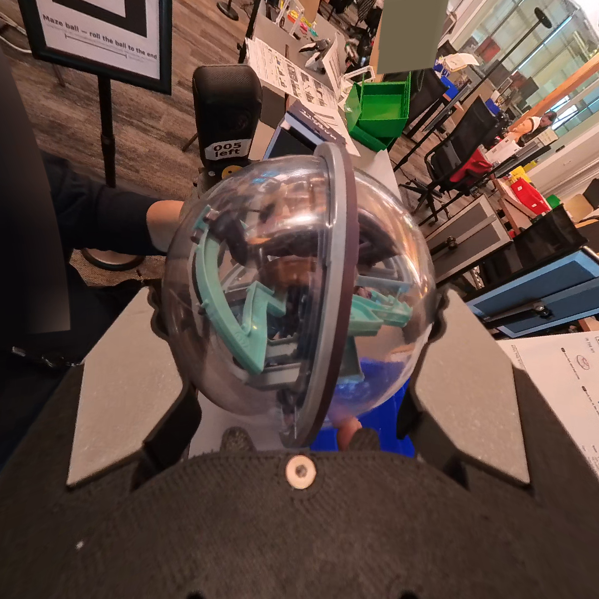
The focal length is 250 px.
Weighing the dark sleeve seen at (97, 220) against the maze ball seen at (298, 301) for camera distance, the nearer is the maze ball.
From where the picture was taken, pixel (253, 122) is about 192 millimeters away.
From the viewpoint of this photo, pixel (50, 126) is 1287 millimeters away.
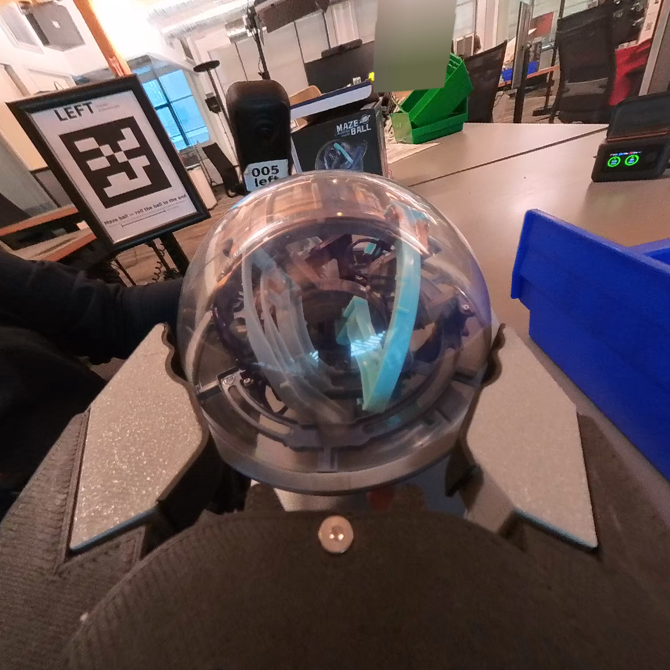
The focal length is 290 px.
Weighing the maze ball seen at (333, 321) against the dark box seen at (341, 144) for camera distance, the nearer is the maze ball.
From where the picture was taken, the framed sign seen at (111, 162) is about 638 millimeters away.
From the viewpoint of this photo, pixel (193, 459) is 65 millimeters away.
